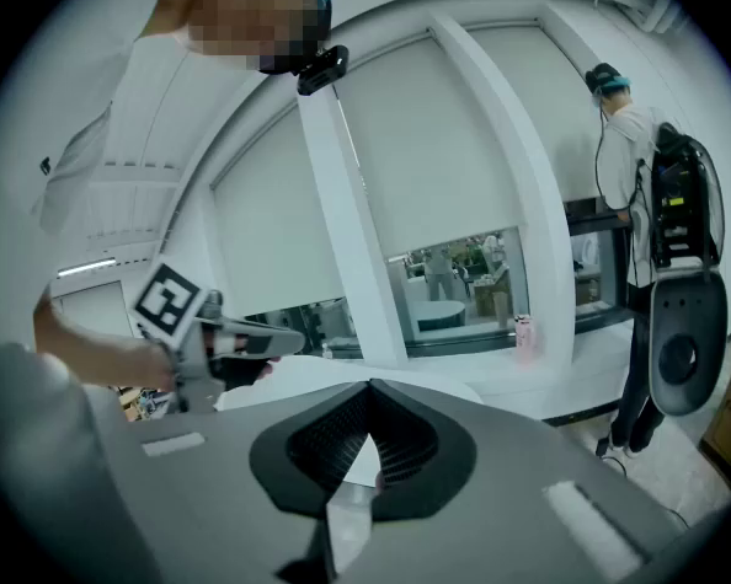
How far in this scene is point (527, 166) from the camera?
1.701 ft

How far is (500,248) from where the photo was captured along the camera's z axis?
3.189 feet

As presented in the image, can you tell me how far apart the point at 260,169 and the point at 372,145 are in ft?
3.44

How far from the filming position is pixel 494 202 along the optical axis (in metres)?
0.72

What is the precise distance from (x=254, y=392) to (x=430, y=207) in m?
1.48

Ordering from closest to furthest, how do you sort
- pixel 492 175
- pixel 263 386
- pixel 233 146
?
pixel 492 175
pixel 263 386
pixel 233 146

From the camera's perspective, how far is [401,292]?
4.147 feet

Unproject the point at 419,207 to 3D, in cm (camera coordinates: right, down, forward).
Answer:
(27.3, -43.7, 88.6)

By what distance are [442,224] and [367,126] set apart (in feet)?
2.45

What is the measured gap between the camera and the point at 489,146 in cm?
65.7

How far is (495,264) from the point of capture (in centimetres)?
101.5

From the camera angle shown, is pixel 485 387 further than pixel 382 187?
No

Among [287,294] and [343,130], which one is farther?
[287,294]

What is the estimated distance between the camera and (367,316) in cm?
99.6

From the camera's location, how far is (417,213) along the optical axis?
0.90m

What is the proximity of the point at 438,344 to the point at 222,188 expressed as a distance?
2652 mm

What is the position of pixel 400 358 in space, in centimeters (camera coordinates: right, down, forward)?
(20.2, 38.7, 103.6)

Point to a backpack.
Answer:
(681, 213)
